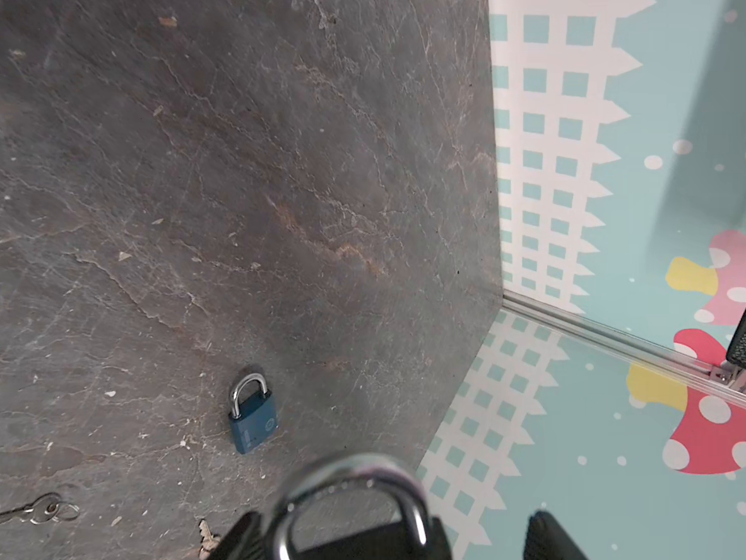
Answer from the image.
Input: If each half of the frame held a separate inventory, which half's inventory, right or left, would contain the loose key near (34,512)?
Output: left
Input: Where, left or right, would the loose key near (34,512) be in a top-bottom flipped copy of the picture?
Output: left
